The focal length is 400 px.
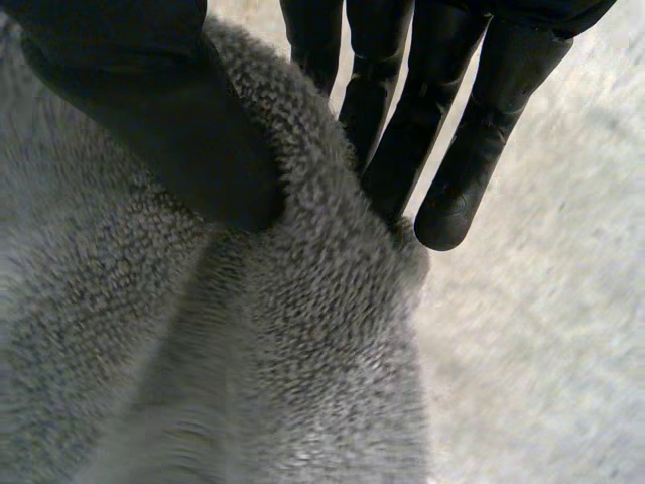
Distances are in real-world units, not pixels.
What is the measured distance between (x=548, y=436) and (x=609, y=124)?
45.0 cm

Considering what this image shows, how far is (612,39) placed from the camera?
52.4 cm

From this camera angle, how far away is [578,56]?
1.760ft

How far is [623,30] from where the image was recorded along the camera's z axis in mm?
519

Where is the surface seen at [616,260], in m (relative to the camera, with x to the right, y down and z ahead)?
(0.407, 0.030, 0.538)

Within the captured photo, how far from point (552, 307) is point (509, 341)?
7.8cm

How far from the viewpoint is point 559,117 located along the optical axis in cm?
54.8

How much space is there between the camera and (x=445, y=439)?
0.625 m

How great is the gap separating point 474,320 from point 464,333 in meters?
0.026

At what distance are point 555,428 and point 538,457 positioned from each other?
0.053 m

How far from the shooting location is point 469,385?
60.9 cm

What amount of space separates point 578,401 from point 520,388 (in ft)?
0.252

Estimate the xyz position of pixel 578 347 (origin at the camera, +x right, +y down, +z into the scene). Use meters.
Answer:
(0.369, 0.154, 0.559)

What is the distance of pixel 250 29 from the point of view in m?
0.689

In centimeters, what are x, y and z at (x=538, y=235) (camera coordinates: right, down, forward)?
(31.5, -0.5, 56.6)

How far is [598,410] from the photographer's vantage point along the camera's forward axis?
556mm

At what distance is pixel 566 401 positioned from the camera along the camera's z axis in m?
0.568

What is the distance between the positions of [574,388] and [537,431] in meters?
0.084
